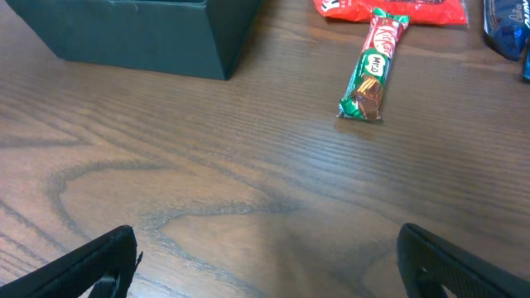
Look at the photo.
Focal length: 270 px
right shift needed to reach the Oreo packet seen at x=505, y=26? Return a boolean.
True
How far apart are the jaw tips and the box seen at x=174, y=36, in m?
Approx. 0.198 metres
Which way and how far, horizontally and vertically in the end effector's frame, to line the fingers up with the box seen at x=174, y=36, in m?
Left 0.076 metres, then up 0.063 metres
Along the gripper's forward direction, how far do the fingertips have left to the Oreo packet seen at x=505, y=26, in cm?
Approx. 19.3 centimetres
